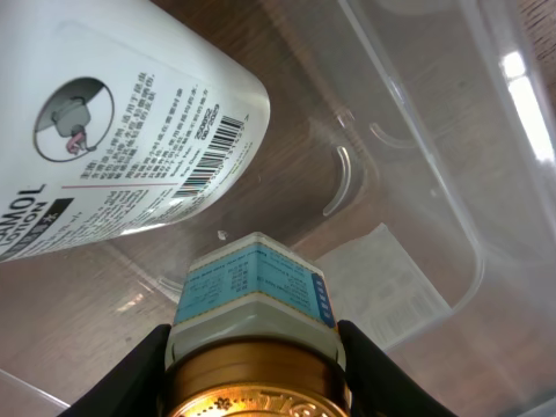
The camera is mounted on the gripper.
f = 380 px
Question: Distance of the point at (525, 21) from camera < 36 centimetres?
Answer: yes

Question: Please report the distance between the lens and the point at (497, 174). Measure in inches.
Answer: 6.8 inches

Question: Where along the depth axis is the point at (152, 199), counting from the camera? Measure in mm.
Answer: 85 millimetres

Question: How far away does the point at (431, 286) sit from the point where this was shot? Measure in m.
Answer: 0.122 metres

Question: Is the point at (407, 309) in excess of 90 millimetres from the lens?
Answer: yes

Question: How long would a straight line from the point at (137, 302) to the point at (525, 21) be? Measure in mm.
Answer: 200 millimetres

